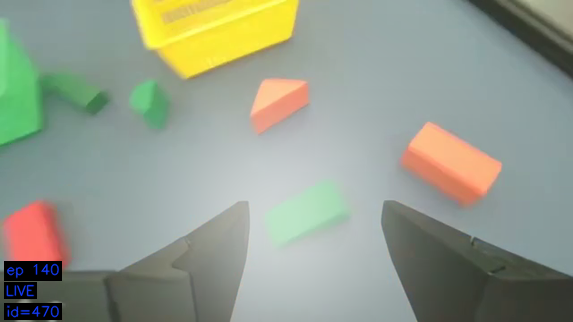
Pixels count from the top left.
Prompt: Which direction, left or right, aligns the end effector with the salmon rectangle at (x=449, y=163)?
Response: Right.

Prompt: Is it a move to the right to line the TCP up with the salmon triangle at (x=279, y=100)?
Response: No.

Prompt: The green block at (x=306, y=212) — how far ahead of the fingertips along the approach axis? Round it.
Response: 9 centimetres.

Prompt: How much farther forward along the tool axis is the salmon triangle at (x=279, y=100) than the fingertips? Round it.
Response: 16 centimetres.

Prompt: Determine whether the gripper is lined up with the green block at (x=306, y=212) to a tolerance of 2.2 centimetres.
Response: No.

